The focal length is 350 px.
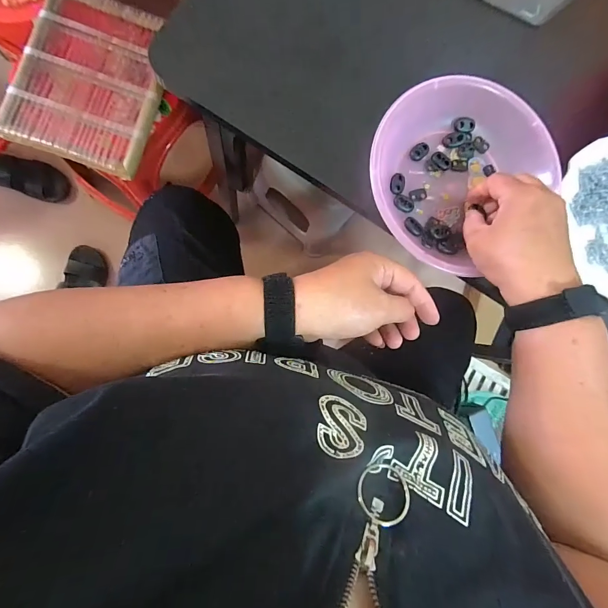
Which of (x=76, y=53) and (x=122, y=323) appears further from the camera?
(x=76, y=53)

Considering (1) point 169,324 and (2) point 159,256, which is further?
(2) point 159,256

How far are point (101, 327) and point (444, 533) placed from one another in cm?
23.6

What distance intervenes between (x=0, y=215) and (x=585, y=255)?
142.6 centimetres

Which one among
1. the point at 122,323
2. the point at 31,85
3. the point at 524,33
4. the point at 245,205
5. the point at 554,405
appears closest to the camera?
the point at 122,323

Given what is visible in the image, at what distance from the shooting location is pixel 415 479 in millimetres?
201

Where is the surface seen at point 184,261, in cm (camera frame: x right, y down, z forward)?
(-17.9, -6.4, 51.1)

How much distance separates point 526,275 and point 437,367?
305 millimetres

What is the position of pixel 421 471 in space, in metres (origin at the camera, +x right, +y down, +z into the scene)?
(0.068, 0.096, 0.204)

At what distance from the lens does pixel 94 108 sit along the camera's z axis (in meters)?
0.581

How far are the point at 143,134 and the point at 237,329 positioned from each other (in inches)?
20.78

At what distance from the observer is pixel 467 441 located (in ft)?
0.806

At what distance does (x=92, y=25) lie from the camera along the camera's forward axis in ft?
1.901

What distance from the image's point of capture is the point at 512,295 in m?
0.296

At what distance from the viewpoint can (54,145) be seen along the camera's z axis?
0.562 meters

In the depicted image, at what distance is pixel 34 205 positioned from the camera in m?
1.115

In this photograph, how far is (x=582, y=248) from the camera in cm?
38.5

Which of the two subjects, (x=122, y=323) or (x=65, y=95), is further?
(x=65, y=95)

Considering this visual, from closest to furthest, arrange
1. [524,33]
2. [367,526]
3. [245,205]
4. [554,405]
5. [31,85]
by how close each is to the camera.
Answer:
[367,526]
[554,405]
[524,33]
[31,85]
[245,205]

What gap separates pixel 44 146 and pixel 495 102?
0.676 meters

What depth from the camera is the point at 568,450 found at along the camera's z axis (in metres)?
0.277

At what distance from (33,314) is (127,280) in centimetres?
28.2

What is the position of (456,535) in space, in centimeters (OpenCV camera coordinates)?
(7.9, 12.1, 18.7)
